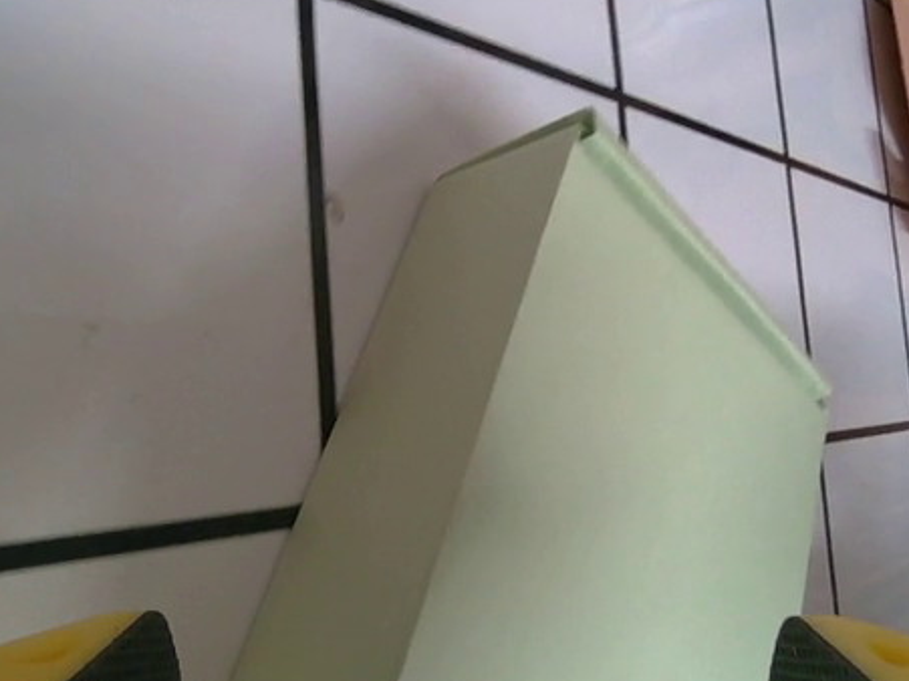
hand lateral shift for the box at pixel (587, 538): right by 19 mm
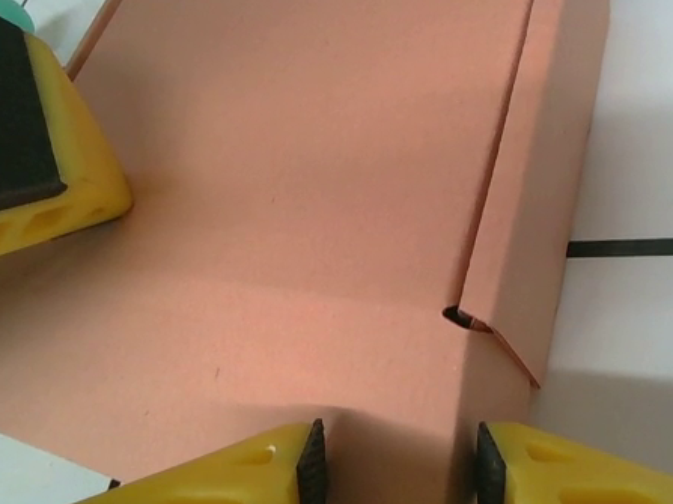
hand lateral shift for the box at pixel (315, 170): left by 17 mm
